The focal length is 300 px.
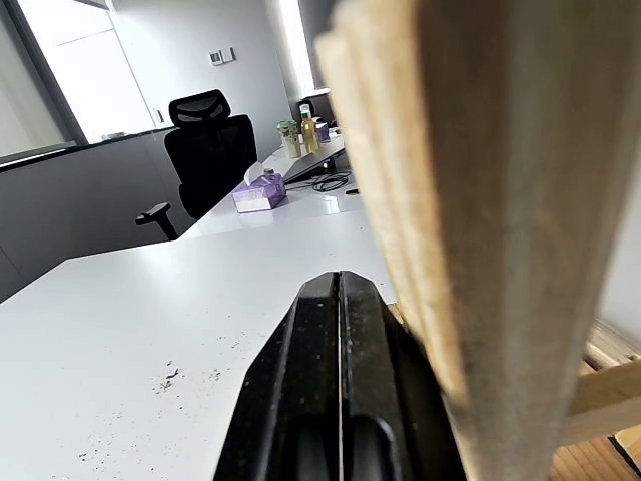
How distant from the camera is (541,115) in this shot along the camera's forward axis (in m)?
0.043

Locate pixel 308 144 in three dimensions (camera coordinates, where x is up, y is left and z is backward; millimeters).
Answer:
(482, 90, -1266)

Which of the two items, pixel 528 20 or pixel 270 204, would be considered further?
pixel 270 204

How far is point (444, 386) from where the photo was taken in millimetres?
65

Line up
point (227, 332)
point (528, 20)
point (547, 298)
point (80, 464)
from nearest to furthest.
point (528, 20), point (547, 298), point (80, 464), point (227, 332)

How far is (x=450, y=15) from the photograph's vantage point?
0.039 metres

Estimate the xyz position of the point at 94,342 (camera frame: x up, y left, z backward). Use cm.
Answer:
(-10.8, 31.1, -40.1)

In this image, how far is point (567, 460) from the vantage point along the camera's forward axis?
0.180m

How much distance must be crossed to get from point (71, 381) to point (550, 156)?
469mm

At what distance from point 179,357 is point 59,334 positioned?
23.4 centimetres

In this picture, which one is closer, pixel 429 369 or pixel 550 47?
pixel 550 47

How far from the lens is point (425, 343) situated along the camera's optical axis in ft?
0.213

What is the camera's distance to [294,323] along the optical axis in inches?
2.72

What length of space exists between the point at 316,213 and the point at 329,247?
175 millimetres

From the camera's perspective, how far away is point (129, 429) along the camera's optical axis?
275 mm

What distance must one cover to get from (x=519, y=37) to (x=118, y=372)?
432 mm

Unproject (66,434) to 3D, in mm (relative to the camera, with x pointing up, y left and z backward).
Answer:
(-163, 248, -282)

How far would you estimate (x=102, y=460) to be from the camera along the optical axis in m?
0.253

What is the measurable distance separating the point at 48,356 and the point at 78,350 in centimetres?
4.3

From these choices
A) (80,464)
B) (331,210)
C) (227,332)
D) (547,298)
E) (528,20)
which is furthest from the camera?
(331,210)

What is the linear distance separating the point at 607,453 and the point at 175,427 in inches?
12.51

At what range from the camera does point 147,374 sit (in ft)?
1.088

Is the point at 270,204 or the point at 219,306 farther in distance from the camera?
the point at 270,204
